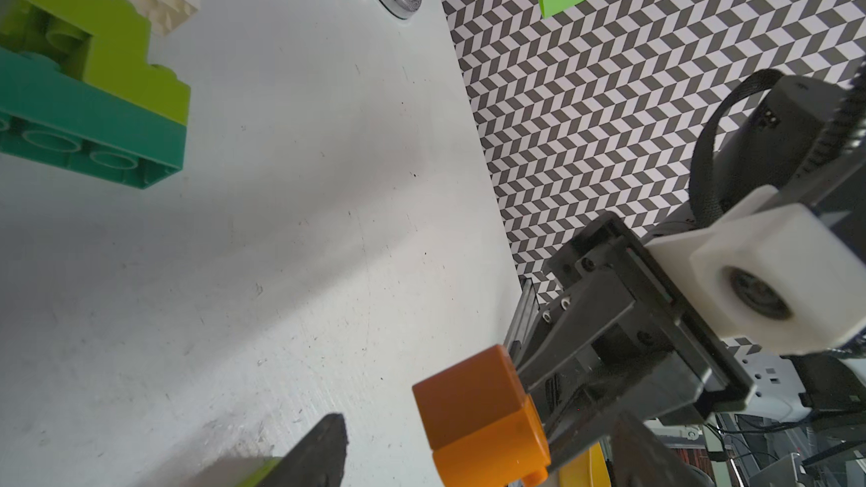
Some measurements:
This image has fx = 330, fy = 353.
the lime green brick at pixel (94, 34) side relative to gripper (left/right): Left
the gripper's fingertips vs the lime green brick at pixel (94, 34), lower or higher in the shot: Lower
